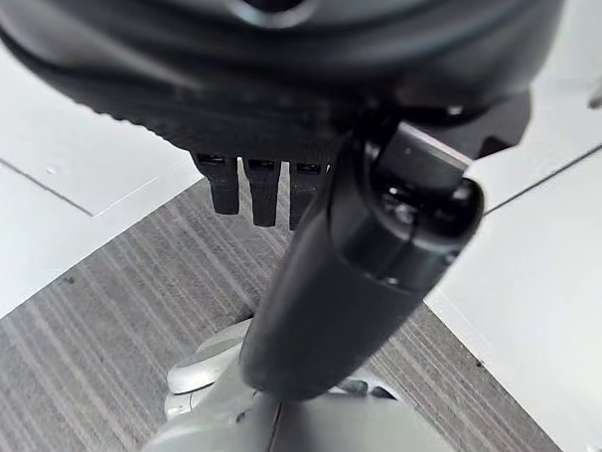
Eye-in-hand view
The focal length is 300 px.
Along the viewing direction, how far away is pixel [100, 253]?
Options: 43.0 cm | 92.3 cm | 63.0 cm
63.0 cm
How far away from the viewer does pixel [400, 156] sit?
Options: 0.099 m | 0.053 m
0.053 m
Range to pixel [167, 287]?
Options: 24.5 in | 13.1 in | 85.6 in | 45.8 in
24.5 in
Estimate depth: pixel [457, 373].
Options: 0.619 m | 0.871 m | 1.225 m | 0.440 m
0.619 m
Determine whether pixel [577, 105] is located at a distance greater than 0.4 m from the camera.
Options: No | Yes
No
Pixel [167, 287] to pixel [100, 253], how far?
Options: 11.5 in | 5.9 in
5.9 in
